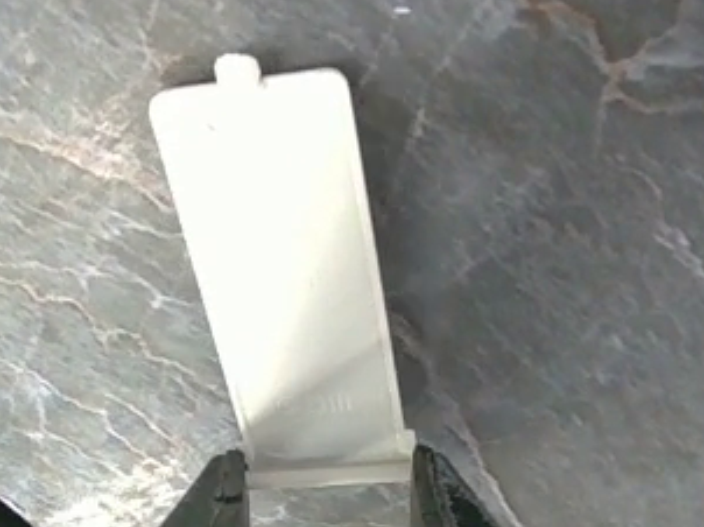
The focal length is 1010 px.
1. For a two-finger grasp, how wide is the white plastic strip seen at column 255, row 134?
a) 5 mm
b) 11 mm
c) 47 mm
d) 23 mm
d)
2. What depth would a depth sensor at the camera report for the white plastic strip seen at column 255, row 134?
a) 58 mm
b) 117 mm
b)
